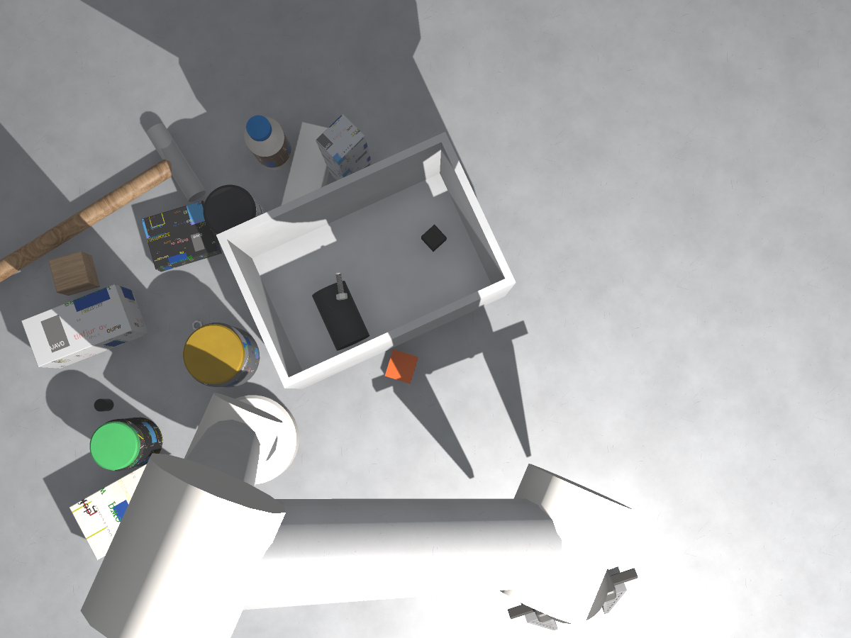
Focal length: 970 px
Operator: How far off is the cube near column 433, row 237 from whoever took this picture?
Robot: 4.3ft
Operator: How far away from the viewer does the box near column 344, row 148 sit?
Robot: 3.8ft
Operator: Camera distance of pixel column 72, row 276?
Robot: 4.2ft
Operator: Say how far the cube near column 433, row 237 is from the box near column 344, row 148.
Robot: 0.7ft
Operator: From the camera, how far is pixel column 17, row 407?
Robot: 4.3ft
